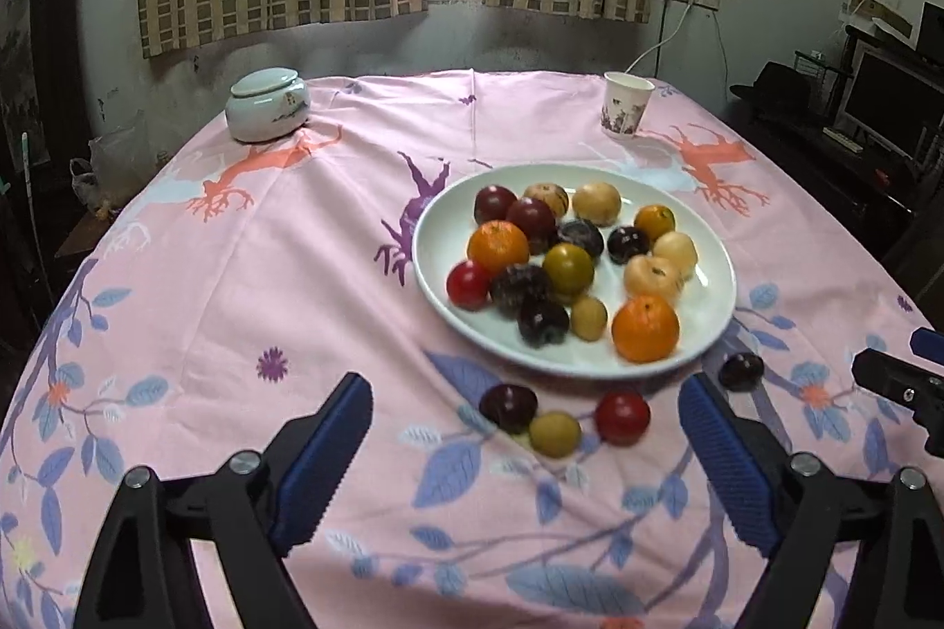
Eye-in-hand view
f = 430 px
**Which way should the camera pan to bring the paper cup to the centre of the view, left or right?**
right

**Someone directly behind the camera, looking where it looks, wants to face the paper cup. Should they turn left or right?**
right

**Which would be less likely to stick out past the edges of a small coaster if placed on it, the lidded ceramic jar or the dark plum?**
the dark plum

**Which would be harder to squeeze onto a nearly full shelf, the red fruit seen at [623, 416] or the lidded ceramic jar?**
the lidded ceramic jar

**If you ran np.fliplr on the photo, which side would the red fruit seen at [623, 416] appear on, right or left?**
left

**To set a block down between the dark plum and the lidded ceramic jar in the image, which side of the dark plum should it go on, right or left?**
left

